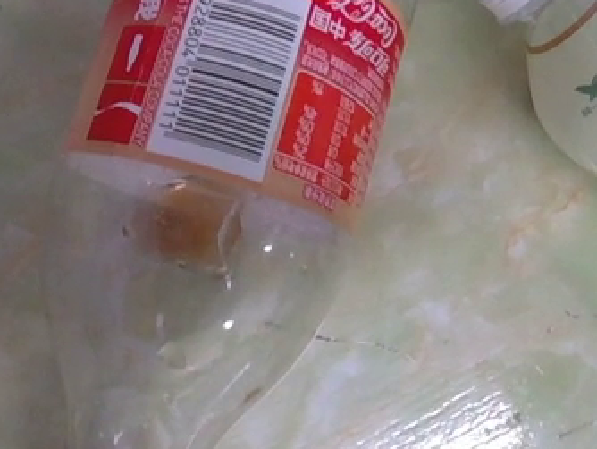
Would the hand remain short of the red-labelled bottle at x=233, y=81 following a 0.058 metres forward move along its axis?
no

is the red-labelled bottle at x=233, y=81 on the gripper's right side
no

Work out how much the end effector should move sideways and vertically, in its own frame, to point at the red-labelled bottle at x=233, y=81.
0.011 metres to the left / 0.033 metres up

